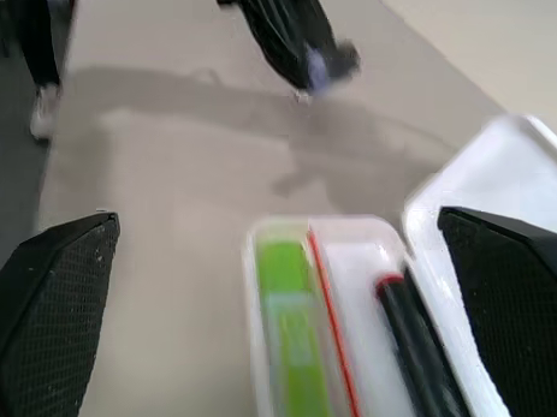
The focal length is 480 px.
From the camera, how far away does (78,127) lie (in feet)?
1.17

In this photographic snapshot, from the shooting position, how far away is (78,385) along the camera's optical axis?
7.7 centimetres

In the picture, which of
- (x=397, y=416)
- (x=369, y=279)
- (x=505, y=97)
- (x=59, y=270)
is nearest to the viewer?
(x=59, y=270)

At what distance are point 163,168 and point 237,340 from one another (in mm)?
146

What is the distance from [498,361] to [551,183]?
0.17m

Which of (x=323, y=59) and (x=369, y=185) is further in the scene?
(x=369, y=185)

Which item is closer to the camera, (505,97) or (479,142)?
(479,142)

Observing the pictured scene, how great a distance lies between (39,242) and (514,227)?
0.08 m

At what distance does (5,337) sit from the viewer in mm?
57

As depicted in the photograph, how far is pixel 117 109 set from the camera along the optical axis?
0.38 metres

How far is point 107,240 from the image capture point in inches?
3.67

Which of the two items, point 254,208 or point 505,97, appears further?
point 505,97

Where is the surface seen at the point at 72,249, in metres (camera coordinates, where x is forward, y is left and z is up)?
(0.076, 0.034, -0.007)

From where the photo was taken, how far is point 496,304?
8.4 centimetres

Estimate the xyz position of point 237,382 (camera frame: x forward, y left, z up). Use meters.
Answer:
(0.223, 0.019, -0.081)

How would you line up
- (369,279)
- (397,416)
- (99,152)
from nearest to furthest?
(397,416)
(369,279)
(99,152)

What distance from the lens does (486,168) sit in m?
0.25

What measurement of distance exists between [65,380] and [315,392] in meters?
0.17

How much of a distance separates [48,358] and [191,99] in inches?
14.13

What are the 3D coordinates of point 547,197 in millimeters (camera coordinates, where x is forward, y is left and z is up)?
(220, -121, 5)

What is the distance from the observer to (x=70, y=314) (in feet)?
0.24

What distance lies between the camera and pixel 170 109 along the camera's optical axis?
0.39 metres

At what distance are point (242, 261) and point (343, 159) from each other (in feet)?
0.42
